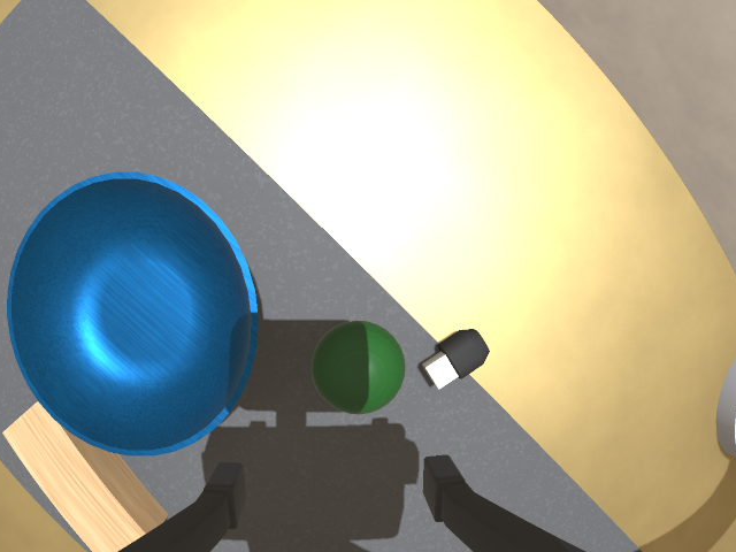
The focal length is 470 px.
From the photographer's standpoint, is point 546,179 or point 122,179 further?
point 546,179

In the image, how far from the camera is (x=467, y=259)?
23.6 cm

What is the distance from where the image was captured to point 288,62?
8.92 inches

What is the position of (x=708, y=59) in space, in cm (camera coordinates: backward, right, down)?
(-40.6, 40.7, -25.3)

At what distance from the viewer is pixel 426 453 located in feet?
0.77

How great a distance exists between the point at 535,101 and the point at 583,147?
38mm

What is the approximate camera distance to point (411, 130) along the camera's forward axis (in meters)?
0.23

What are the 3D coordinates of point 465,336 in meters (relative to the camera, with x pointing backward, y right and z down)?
(-0.217, 0.046, 0.029)

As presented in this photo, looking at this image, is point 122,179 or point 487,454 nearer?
point 122,179

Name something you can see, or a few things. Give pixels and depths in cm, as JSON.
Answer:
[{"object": "plug", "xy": [457, 357], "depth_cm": 21.4}, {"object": "block", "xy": [84, 483], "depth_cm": 19.2}, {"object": "bowl", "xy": [132, 314], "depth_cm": 21.7}, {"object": "ball", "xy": [358, 367], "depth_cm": 18.8}]

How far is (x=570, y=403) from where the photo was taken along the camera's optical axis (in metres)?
0.24

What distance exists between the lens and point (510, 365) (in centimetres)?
24.0

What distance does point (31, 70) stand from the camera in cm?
21.1

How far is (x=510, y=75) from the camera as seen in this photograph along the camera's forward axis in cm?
23.6

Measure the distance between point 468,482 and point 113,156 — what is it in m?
0.26

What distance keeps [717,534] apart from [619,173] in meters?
0.30

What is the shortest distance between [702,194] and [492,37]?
56.4 centimetres
